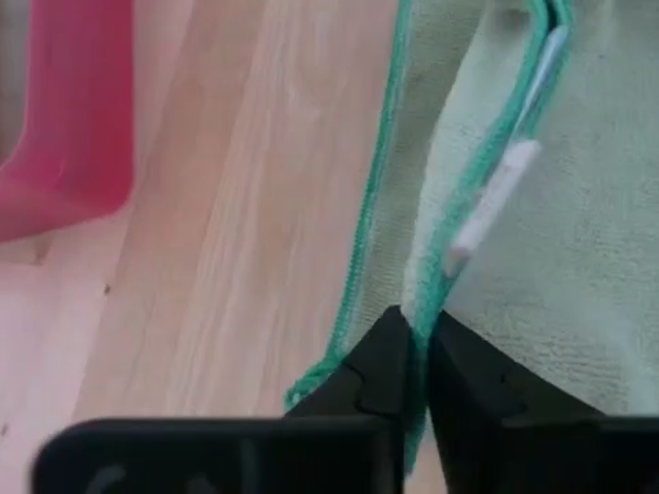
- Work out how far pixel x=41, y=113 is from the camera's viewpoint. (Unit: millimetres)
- Close to 202 millimetres.
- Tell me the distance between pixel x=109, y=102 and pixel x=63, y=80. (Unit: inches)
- approx 1.1 inches
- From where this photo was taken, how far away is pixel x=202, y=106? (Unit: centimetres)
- Estimated at 25.2 centimetres.
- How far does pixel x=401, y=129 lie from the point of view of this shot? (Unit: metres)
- About 0.211 metres from the camera.
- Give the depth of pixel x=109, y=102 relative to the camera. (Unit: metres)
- 0.246 metres, roughly.
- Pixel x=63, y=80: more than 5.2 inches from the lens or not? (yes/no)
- Yes
